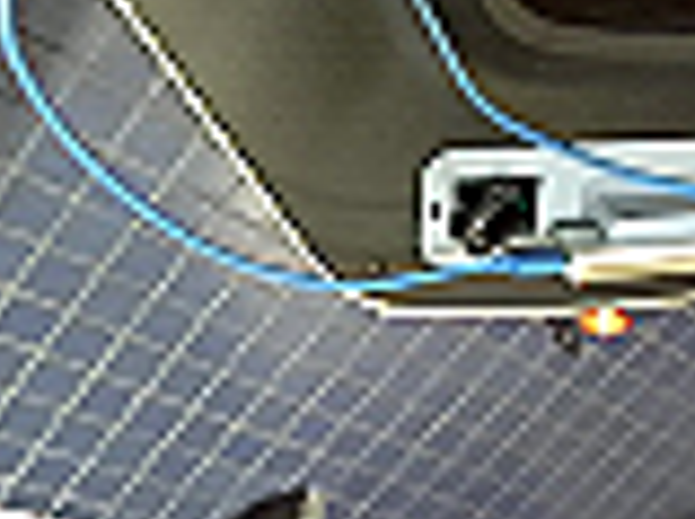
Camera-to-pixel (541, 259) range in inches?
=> 13.6 inches
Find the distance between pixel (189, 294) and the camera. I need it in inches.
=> 29.7 inches
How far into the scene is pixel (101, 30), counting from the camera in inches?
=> 24.2 inches
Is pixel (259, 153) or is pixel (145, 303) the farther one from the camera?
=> Pixel (145, 303)
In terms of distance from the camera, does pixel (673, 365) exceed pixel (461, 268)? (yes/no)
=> Yes
